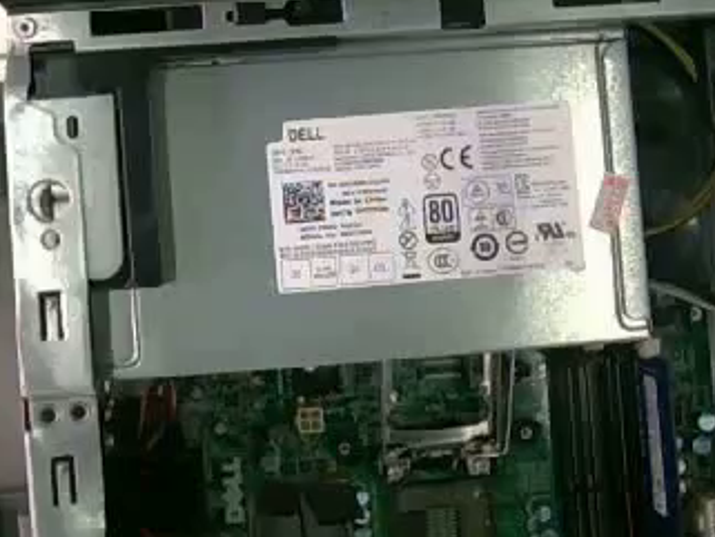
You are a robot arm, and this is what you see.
How far is the point at (110, 14) from me, looking through this camera, in cm? Roughly is fine. Say it as you would aloud.
Answer:
Twenty centimetres
From the camera, how far is the point at (582, 177), in cm? Roughly is fine. Say it as you would aloud.
Answer:
Twenty-three centimetres
Could you estimate how far the point at (36, 168) is from the camera, in cm? Roughly is fine. Say it as you would aloud.
Answer:
Twenty centimetres
For this image, determine the depth of the point at (662, 154). (in cm) Roughly is fine. Say it as you would aloud.
Answer:
Thirty-nine centimetres
What's the camera's distance to the point at (67, 166), in cm? Roughly is fine. Say it as you would aloud.
Answer:
Twenty centimetres
Give an estimate of the distance between the point at (586, 119) and the point at (110, 14). (in cm) Roughly is fine. Say it as you would aloud.
Answer:
Twelve centimetres
depth of the point at (586, 119)
(in cm) Roughly is fine. Say it as you would aloud.
Answer:
Twenty-three centimetres
